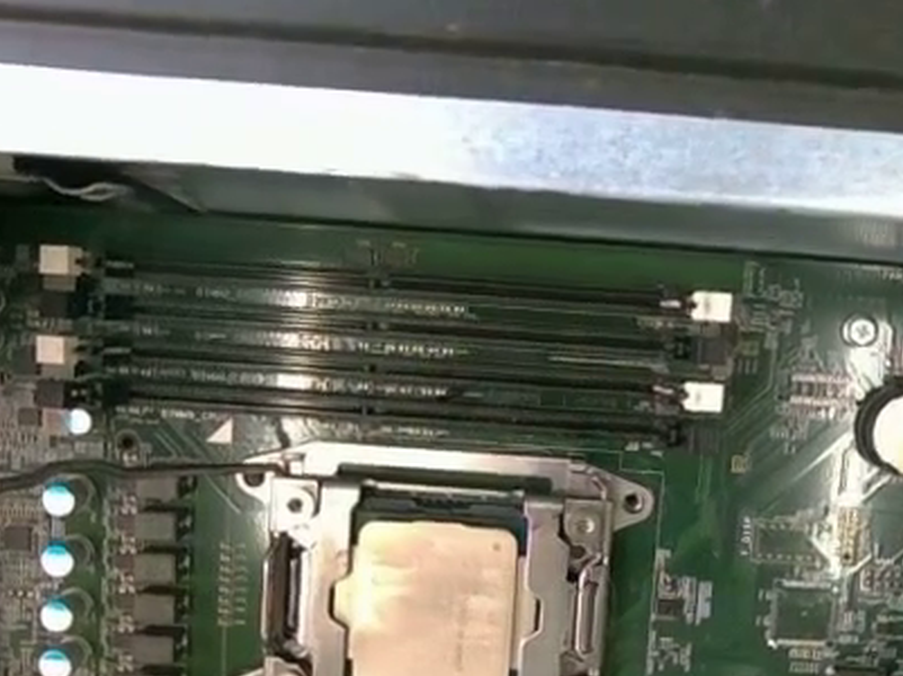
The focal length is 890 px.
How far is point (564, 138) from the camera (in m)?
0.069
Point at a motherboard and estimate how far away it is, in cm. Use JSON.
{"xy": [818, 559], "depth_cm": 22.8}
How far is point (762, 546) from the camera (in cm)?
22.7
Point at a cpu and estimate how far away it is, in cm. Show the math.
Location: (431, 607)
Edges: (333, 601), (515, 614)
Size in pixels = √((515 − 333)² + (614 − 601)²) = 182 px
True size ≈ 4.5 cm
Distance from the camera = focal length × true size / size in pixels = 890 × 4.5 / 182 = 22.0 cm
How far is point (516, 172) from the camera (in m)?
0.069
